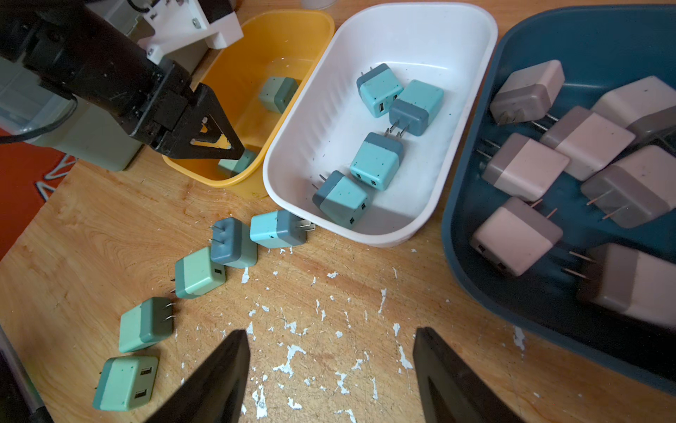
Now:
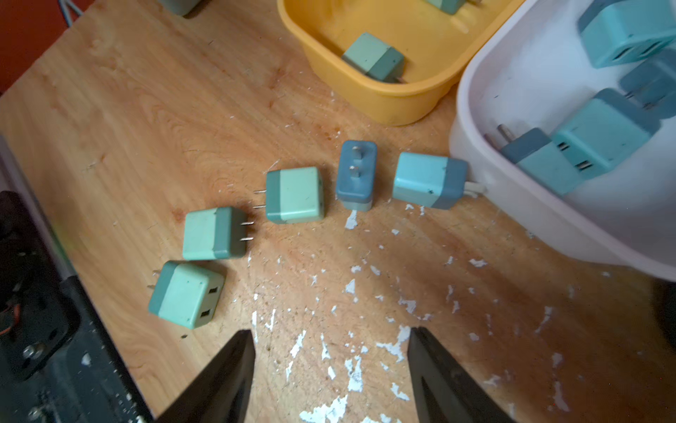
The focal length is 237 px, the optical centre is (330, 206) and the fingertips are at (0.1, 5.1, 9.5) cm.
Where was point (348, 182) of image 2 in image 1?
[217, 249]
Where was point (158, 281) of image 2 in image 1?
[100, 378]
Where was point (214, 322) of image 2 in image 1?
[152, 401]
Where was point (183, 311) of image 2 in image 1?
[119, 396]
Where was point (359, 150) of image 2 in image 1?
[221, 226]
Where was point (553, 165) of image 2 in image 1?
[346, 191]
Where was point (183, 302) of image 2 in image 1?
[119, 389]
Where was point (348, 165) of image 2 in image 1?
[217, 238]
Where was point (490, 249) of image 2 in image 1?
[338, 261]
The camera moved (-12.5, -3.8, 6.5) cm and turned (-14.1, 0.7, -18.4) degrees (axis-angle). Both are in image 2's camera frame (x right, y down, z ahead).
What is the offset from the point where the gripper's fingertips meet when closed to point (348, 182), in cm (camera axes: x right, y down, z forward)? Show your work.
Match in image 1: (217, 249)
Lens distortion: small
Corrected for the turn = (217, 249) rotated by (14.1, -0.7, 18.4) degrees = (214, 153)
Shift in x = 214 - 348 = -134 px
Pixels from centre = 214 - 330 = -116 px
Depth = (focal length * move right - pixels from centre * move ahead) / shift = (237 * (-12.5) - (-116) * 6.5) / (-134) = (-2962.5 - (-754)) / (-134) = -2208.5 / (-134) = 16.5 cm
Right of the camera = (x - centre x) * depth / focal length = (348 - 330) * 16.5 / 237 = 1.3 cm
Down from the camera = (y - centre y) * depth / focal length = (182 - 206) * 16.5 / 237 = -1.7 cm
From the fingertips = (right, down, depth) - fingertips = (1.3, -1.7, 16.5) - (0.1, 5.1, 9.5) = (1.2, -6.8, 7.0) cm
If I closed now, would that point be between the fingertips? no
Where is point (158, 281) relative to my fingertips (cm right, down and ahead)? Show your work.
Match in image 1: (100, 378)
Lens distortion: small
Corrected for the turn = (100, 378) rotated by (14.1, -0.7, 18.4) degrees = (87, 233)
Shift in x = 87 - 158 = -71 px
Pixels from centre = 87 - 330 = -243 px
Depth = (focal length * move right - pixels from centre * move ahead) / shift = (237 * (-12.5) - (-243) * 6.5) / (-71) = (-2962.5 - (-1579.5)) / (-71) = -1383 / (-71) = 19.5 cm
Right of the camera ≈ -14.2 cm
Down from the camera ≈ 5.7 cm
From the fingertips = (right, down, depth) - fingertips = (-14.2, 5.7, 19.5) - (0.1, 5.1, 9.5) = (-14.3, 0.6, 10.0) cm
If I closed now, would that point be between the fingertips? no
